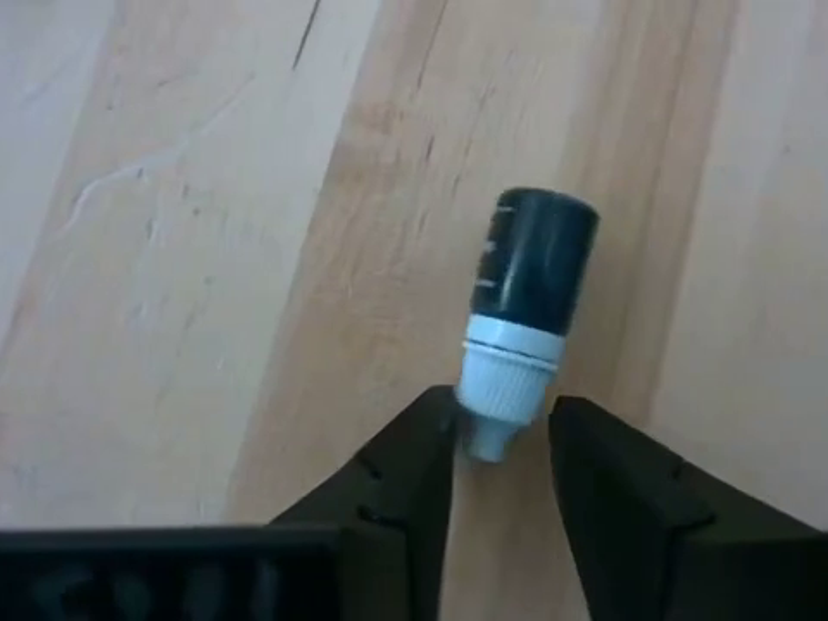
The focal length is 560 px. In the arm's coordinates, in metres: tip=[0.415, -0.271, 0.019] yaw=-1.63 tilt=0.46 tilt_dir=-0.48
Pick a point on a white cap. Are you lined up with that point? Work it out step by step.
White cap: at (508, 371)
Spot straight below the gripper: (504, 413)
Gap right in the image ≈ -0.005 m
Gap up in the image ≈ 0.009 m
Image right, in the arm's axes = (cos(yaw), sin(yaw)) = (cos(-1.63), sin(-1.63)) = (-0.059, -0.998)
Image up, in the arm's axes = (-sin(yaw), cos(yaw)) = (0.998, -0.059)
Move = gap right × image right + gap up × image up = -0.005 × (-0.059, -0.998) + 0.009 × (0.998, -0.059) = (0.009, 0.004) m
Goal = tip + move = (0.415, -0.271) + (0.009, 0.004) = (0.424, -0.267) m
Distance to move = √(0.009² + 0.004²) = 0.010 m
Lined up (within 0.02 m)? 0.010 < 0.02, so yes
